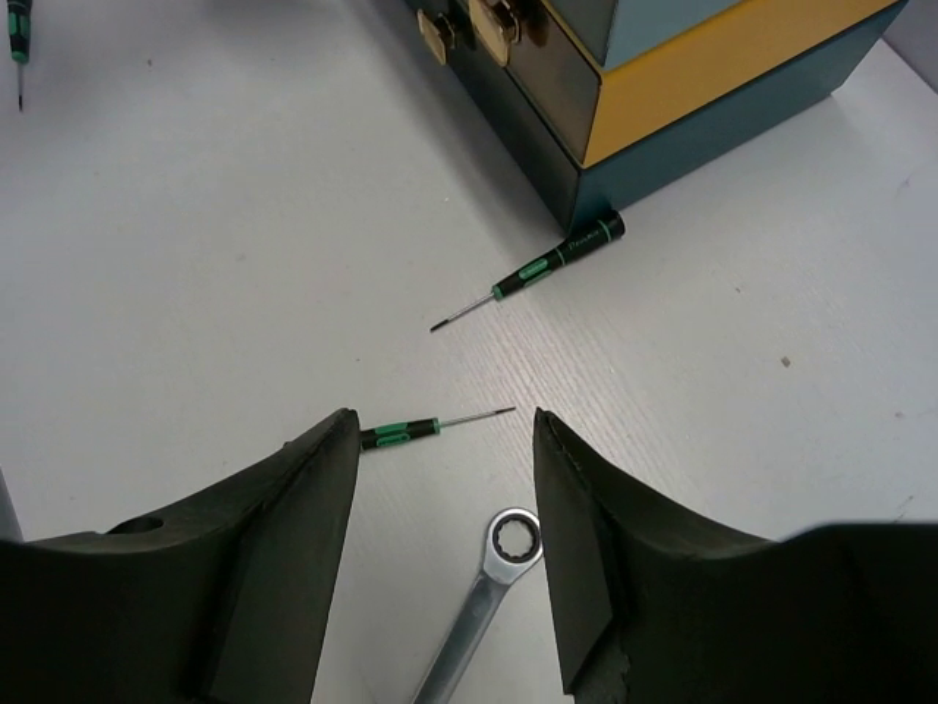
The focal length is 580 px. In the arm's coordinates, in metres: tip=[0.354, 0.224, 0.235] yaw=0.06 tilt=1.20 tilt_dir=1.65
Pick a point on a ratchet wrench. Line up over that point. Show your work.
Ratchet wrench: pixel (513, 550)
Where the gripper would land: (471, 496)
Gap right in the image ≈ 0.026 m
Gap up in the image ≈ -0.032 m
Image right, in the arm's axes = (cos(yaw), sin(yaw)) = (cos(0.06), sin(0.06)) = (0.998, 0.060)
Image up, in the arm's axes = (-sin(yaw), cos(yaw)) = (-0.060, 0.998)
Move = gap right · image right + gap up · image up = 0.026 · (0.998, 0.060) + (-0.032) · (-0.060, 0.998) = (0.028, -0.030) m
Target = tip + move = (0.354, 0.224) + (0.028, -0.030) = (0.382, 0.194) m
Distance to move = √(0.028² + (-0.030)²) = 0.041 m
Already lined up (within 0.02 m)? 0.041 ≥ 0.02, so no
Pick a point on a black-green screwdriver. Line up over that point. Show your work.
Black-green screwdriver: pixel (607, 228)
Where the gripper would land: (471, 496)
Gap right in the image ≈ 0.091 m
Gap up in the image ≈ 0.174 m
Image right, in the arm's axes = (cos(yaw), sin(yaw)) = (cos(0.06), sin(0.06)) = (0.998, 0.060)
Image up, in the arm's axes = (-sin(yaw), cos(yaw)) = (-0.060, 0.998)
Move = gap right · image right + gap up · image up = 0.091 · (0.998, 0.060) + 0.174 · (-0.060, 0.998) = (0.080, 0.179) m
Target = tip + move = (0.354, 0.224) + (0.080, 0.179) = (0.434, 0.403) m
Distance to move = √(0.080² + 0.179²) = 0.196 m
Already lined up (within 0.02 m)? 0.196 ≥ 0.02, so no
